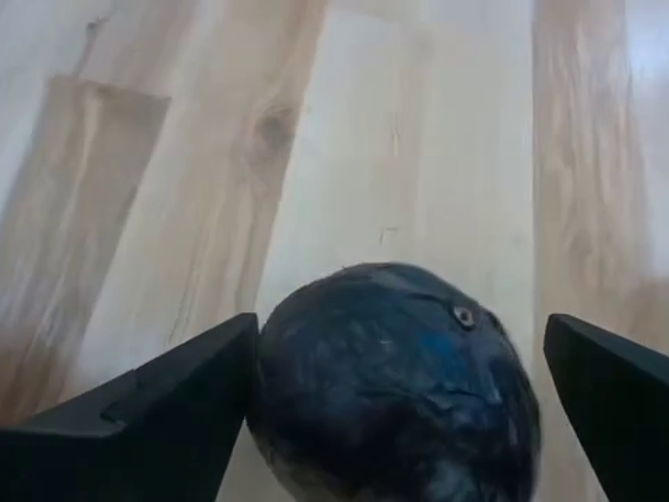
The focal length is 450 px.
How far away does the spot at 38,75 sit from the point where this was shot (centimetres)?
~16.0 cm.
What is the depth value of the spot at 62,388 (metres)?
~0.126 m.
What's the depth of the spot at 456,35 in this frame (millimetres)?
~184 mm.
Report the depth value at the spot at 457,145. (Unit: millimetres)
~165 mm.
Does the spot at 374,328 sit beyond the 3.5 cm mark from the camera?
Yes.
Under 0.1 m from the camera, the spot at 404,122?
No.
